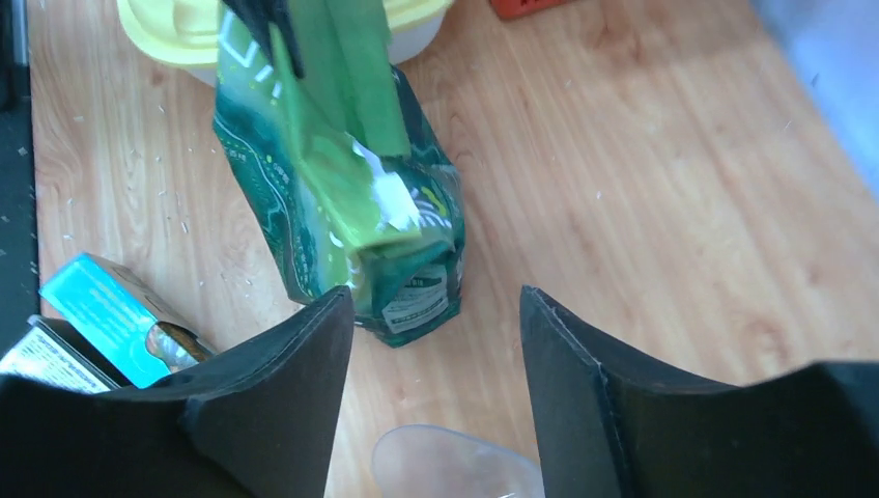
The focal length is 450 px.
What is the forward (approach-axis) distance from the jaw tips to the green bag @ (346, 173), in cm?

5.7 cm

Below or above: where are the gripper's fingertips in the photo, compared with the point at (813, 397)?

above

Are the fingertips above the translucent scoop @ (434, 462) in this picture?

yes

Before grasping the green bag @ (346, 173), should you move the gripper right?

no

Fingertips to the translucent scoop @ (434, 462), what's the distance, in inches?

8.9 in

